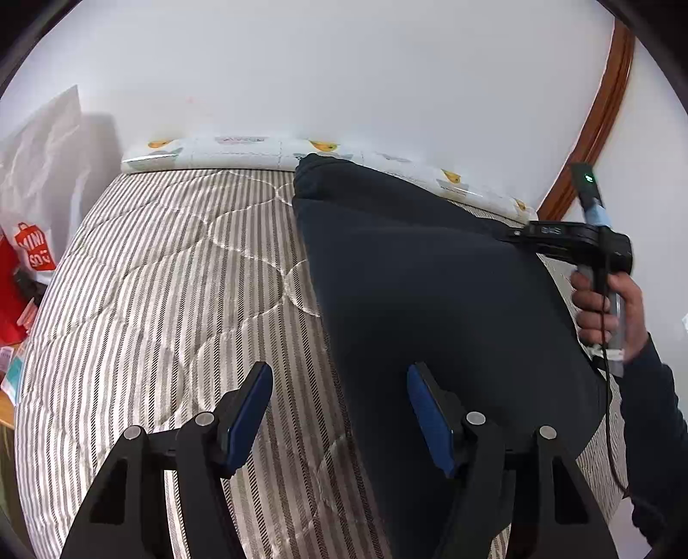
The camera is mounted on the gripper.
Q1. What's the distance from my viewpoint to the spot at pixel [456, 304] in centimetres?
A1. approx. 16.5 cm

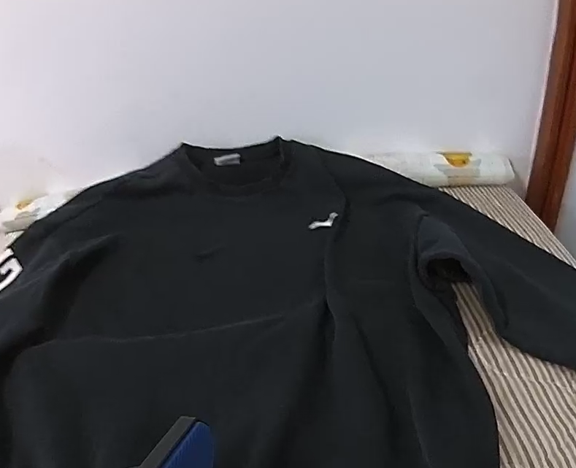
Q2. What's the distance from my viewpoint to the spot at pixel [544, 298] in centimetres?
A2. approx. 43.1 cm

